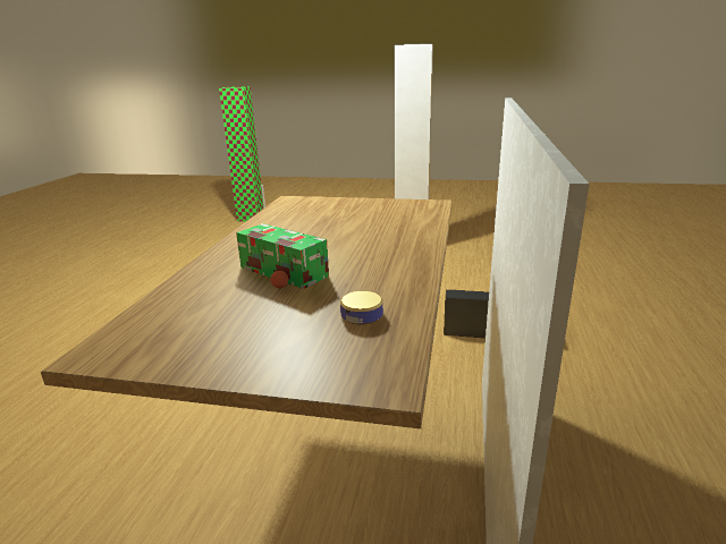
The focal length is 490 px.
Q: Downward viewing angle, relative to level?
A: 23 deg
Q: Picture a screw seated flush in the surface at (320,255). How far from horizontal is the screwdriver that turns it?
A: 0 deg
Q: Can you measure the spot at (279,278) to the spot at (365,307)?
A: 24.8 centimetres
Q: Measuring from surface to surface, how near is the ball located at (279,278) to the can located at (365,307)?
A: 17.1 centimetres
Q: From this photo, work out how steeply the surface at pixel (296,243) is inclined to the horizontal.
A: 2 deg
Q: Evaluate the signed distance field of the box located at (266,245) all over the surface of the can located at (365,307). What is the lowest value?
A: 14.1 centimetres
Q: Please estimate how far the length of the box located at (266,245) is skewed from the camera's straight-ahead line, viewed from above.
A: 52 deg
